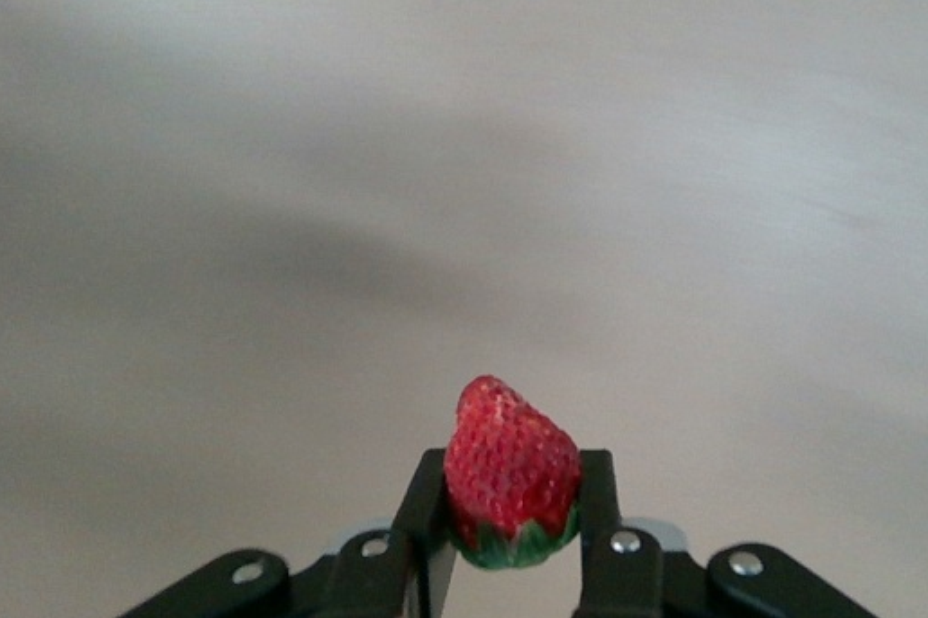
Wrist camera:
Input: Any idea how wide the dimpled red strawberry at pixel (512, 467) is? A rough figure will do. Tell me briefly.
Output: The dimpled red strawberry at pixel (512, 467) is roughly 3cm across.
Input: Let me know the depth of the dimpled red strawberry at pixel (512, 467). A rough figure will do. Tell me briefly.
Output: The dimpled red strawberry at pixel (512, 467) lies at roughly 13cm from the camera.
